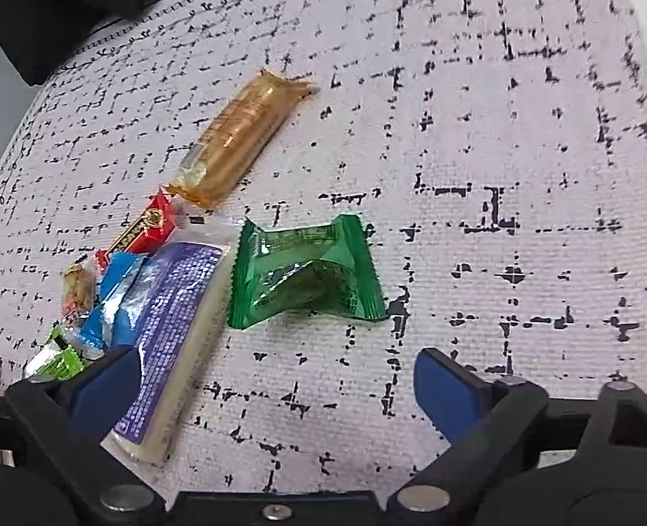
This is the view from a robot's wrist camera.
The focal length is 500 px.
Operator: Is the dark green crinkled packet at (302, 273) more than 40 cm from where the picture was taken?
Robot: No.
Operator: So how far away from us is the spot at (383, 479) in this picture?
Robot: 17.2 cm.
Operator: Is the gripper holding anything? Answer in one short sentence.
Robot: No, the gripper is open and isn't holding anything.
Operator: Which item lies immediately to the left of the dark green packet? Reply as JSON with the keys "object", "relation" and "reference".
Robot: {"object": "purple and white packet", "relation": "left of", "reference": "dark green packet"}
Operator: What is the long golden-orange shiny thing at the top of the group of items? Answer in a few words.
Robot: A wrapped snack
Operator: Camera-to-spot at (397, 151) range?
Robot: 23.8 cm.
